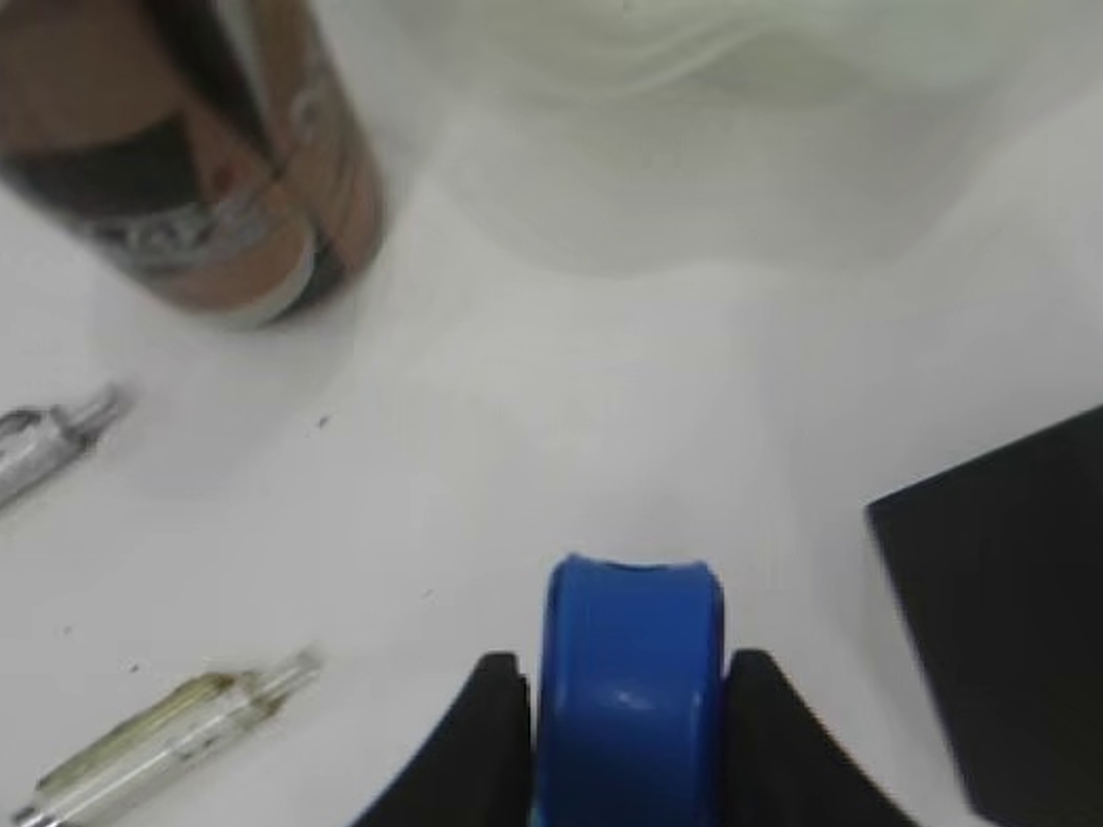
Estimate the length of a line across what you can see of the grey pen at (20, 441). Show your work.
Actual size: about 1.5 cm
Edge pixels: (4, 417), (45, 478)
Size in pixels = sqrt((45 - 4)^2 + (478 - 417)^2) = 73 px
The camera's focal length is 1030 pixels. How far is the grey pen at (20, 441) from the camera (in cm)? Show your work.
Depth = focal length * actual size / size in pixels = 1030 * 1.5 / 73 = 21.2 cm
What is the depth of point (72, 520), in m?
0.23
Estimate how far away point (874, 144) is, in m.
0.25
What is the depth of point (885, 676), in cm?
23.0
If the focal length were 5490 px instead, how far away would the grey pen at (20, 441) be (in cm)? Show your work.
Depth = focal length * actual size / size in pixels = 5490 * 1.5 / 73 = 112.8 cm
